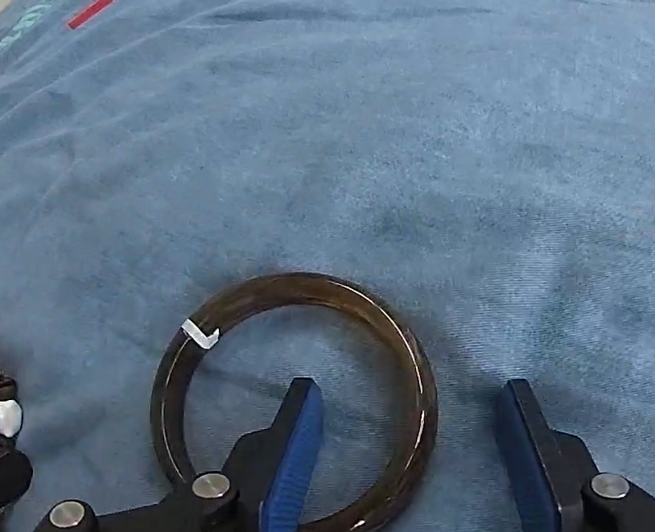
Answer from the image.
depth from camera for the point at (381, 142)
0.156 m.
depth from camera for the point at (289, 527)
0.081 m.
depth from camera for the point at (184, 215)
0.167 m.
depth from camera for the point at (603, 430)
0.094 m.
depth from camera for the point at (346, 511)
0.102 m.
